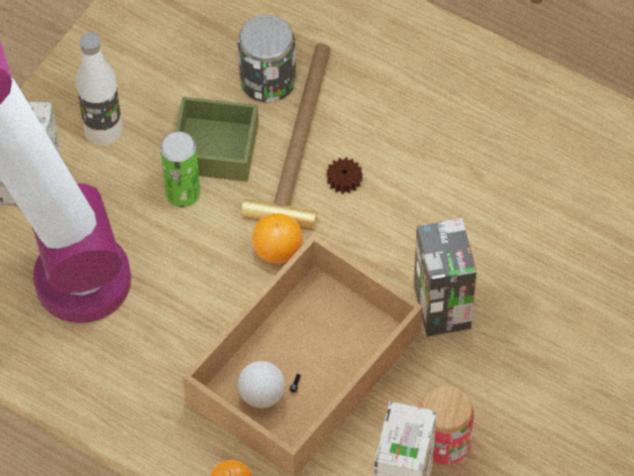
In the real world, how wide is the can @ (180, 169) (m)? 0.05 m
Now find how far the hammer @ (295, 150) is from the ball @ (261, 384). Use m. 0.43 m
Check whether the width of the ball @ (261, 384) is under 0.1 m. Yes
In the actual world, the jar @ (451, 423) is how far from the can @ (180, 169) (m)? 0.57 m
